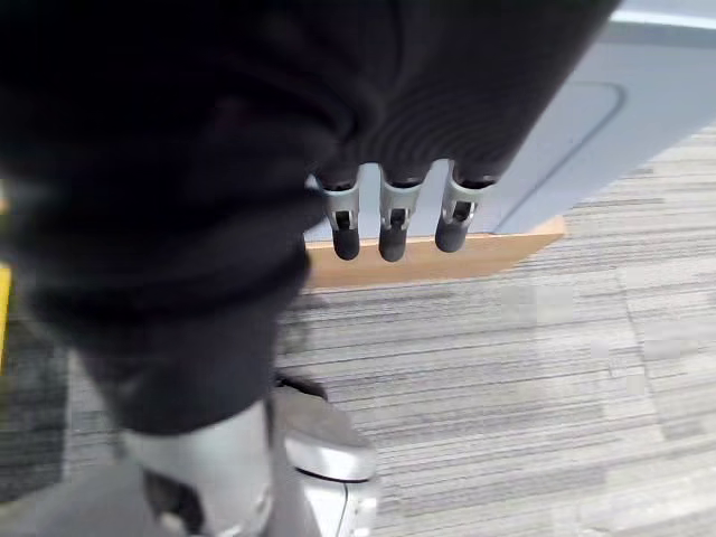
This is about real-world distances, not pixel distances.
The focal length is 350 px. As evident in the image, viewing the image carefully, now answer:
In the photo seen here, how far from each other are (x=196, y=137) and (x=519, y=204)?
318mm

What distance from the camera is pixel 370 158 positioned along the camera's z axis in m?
0.096

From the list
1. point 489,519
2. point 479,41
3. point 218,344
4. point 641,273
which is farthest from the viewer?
point 641,273

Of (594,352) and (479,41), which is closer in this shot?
(479,41)

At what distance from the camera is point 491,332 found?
0.560 meters

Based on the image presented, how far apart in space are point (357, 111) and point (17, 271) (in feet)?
0.248

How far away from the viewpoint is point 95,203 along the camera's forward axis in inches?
2.58

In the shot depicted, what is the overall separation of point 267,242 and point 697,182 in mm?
885

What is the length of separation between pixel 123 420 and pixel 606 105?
23.9 cm

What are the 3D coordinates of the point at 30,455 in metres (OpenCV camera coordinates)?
(-0.407, 0.226, 0.467)

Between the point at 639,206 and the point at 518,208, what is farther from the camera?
the point at 639,206

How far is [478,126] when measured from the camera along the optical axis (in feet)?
0.285

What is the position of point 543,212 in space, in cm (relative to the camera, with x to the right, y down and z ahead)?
(19.1, -6.8, 33.6)

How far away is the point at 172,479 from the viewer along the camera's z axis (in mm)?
104

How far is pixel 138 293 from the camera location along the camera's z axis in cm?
7.5

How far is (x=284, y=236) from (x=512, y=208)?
0.306 metres

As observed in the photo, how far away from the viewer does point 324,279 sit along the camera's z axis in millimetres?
512

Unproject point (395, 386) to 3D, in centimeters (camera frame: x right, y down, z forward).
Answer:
(8.3, 15.3, 53.2)

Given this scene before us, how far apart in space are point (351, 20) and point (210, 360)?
0.253ft

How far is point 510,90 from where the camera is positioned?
76mm

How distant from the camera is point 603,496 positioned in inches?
20.57

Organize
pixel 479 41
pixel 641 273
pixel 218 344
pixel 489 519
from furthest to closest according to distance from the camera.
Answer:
pixel 641 273, pixel 489 519, pixel 218 344, pixel 479 41

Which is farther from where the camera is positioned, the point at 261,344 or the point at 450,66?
the point at 261,344
